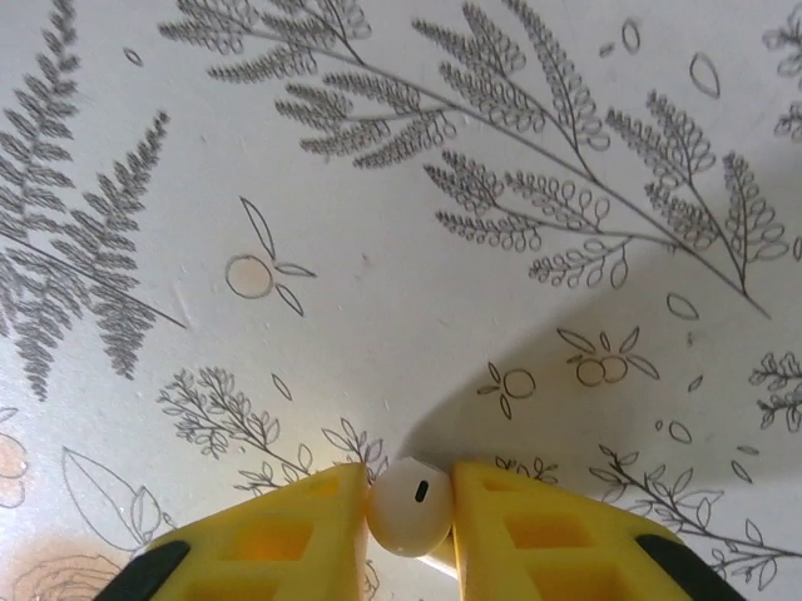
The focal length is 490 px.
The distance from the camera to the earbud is three inches.
